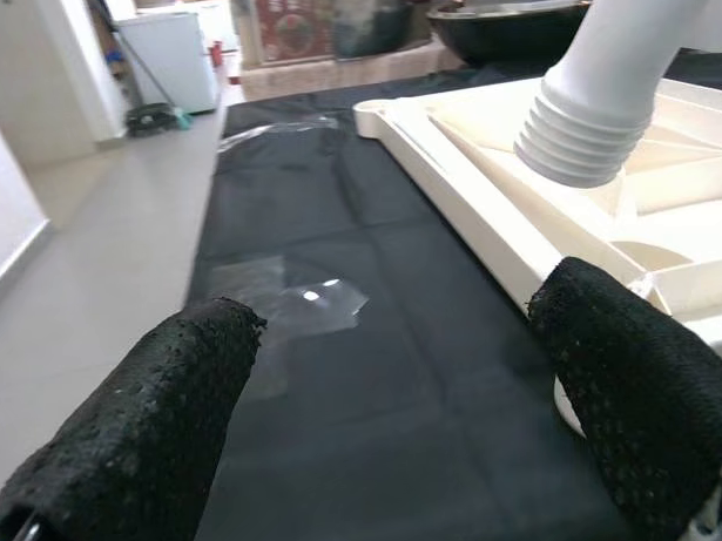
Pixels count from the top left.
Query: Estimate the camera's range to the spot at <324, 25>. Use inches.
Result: 45.0
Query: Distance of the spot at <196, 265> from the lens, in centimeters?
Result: 39.2
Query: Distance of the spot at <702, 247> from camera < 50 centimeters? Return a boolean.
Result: true
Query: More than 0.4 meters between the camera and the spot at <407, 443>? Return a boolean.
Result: false
